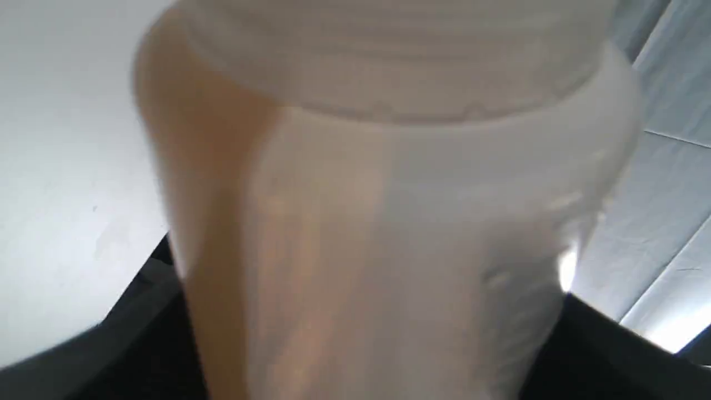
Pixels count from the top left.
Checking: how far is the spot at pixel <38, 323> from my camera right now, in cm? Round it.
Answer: Somewhere near 31 cm.
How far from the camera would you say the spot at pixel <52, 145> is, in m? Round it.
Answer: Estimated at 0.27 m.
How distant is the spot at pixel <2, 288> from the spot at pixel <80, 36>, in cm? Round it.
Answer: They're about 15 cm apart.
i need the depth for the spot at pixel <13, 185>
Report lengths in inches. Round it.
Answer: 10 in from the camera.
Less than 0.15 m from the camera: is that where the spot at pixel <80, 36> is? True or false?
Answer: false
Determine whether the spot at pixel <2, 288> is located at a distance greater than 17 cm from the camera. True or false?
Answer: true
